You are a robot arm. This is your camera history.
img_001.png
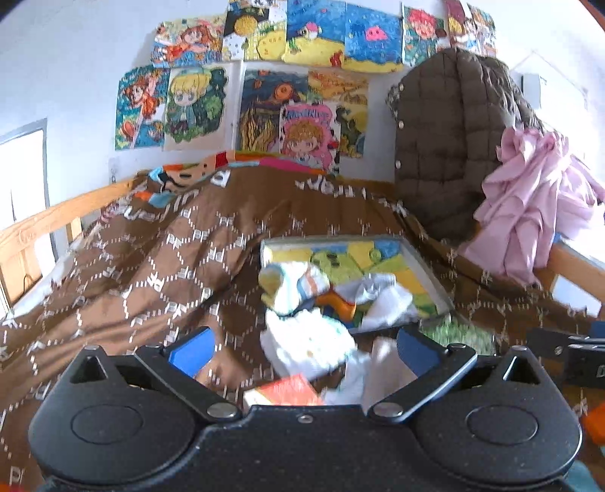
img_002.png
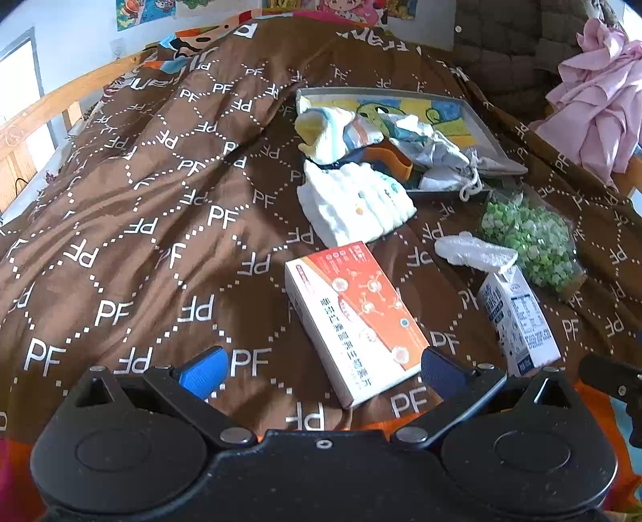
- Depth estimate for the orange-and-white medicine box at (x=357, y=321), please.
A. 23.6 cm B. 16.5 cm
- A
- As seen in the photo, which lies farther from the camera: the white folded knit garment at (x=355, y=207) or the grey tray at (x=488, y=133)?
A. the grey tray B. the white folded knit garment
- A
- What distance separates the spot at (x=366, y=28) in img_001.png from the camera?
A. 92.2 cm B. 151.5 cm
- A
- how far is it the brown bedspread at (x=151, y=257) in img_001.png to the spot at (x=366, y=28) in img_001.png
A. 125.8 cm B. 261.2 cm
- A
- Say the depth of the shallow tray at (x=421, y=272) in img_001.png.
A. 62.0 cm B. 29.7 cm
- A
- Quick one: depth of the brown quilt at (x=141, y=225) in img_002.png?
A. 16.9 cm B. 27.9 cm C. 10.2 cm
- B
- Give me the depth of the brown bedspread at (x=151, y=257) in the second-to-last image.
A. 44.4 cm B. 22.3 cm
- A
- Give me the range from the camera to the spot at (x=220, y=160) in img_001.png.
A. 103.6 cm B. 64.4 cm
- A
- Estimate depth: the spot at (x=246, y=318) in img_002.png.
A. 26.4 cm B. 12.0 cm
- A
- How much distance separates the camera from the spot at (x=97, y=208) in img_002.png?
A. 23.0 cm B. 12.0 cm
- A
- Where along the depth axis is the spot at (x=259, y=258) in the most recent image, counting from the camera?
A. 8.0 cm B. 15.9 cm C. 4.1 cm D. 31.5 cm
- D
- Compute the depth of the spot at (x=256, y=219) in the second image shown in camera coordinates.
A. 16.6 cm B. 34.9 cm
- B
